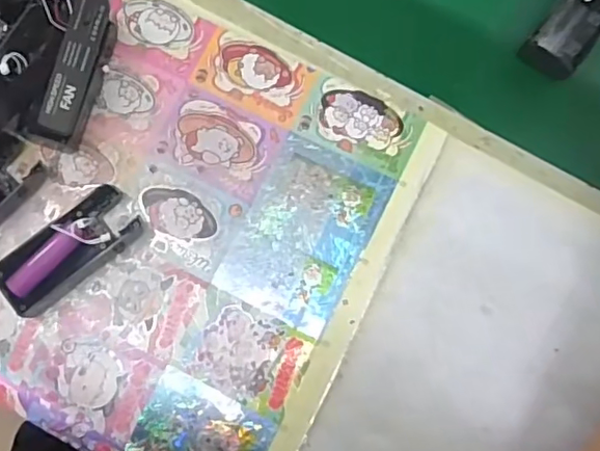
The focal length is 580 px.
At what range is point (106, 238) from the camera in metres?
0.41

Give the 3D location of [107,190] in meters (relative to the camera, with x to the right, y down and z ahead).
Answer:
(-0.144, -0.026, 0.417)

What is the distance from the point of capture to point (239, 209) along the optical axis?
1.433ft

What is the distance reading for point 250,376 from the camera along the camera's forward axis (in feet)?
1.36

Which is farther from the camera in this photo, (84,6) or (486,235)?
(486,235)

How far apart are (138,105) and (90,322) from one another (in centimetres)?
17.2

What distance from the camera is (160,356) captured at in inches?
16.40

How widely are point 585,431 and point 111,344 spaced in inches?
13.30

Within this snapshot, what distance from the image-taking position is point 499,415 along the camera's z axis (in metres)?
0.43

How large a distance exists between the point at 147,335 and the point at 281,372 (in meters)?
0.10

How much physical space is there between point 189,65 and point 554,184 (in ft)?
0.97

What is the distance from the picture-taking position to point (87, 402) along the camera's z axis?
0.41 metres

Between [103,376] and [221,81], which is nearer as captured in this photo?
[103,376]

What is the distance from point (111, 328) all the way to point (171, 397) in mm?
67

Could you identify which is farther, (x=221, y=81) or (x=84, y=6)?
(x=221, y=81)

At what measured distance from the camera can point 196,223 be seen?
0.43 metres

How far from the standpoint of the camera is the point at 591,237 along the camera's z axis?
450 mm

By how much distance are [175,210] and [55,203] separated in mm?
93

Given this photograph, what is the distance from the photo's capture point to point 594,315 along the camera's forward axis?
17.20 inches

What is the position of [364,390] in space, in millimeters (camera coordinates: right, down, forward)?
(45, 118, 423)

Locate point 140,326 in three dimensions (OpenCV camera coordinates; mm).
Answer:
(-120, 75, 420)
